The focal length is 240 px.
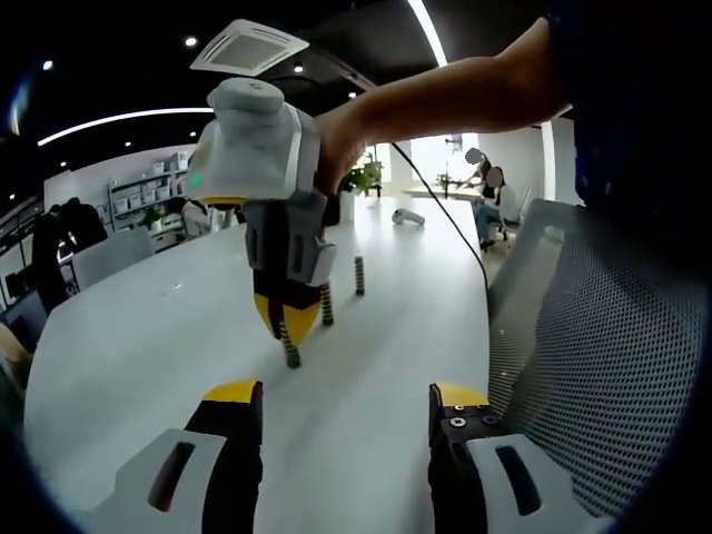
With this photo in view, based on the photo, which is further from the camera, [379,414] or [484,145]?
[484,145]

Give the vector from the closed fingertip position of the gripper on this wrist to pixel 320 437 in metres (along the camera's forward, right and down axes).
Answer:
(0.029, -0.026, 0.063)

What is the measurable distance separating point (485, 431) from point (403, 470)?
0.094 m

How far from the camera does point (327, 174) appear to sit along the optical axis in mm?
152

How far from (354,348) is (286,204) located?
0.535 ft

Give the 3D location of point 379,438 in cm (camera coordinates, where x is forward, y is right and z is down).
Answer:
(14.2, 2.1, 12.0)

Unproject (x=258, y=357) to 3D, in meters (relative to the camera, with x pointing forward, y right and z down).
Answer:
(0.233, -0.102, 0.090)

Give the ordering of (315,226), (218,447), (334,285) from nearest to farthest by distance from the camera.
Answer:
1. (218,447)
2. (315,226)
3. (334,285)

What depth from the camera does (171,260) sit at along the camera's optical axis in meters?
0.670

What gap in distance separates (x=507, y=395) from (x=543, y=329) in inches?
2.98

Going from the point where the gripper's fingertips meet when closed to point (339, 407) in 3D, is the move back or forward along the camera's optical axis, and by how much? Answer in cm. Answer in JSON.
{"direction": "forward", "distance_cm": 5.7}

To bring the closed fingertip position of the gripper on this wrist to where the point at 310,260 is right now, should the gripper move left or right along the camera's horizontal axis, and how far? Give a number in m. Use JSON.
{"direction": "left", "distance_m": 0.031}

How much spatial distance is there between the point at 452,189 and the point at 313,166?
13.827ft

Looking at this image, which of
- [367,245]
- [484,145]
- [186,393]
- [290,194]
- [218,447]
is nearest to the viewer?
[218,447]

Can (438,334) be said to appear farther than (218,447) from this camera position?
Yes

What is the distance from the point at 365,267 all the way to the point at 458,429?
0.403 meters

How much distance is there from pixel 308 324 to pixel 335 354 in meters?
0.069

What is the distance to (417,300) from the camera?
0.327 meters

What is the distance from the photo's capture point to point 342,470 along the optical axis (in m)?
0.119

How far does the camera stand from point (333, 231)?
78.8 cm

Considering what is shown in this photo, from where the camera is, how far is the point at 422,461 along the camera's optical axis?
11.9 centimetres

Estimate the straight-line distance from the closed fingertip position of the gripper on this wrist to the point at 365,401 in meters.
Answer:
0.078

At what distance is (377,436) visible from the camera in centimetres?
14.4

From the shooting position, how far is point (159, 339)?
0.827ft

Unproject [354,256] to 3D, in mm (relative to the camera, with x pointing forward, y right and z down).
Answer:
(536, 6, -43)

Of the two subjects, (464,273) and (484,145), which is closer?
(464,273)

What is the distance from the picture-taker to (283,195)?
0.123 m
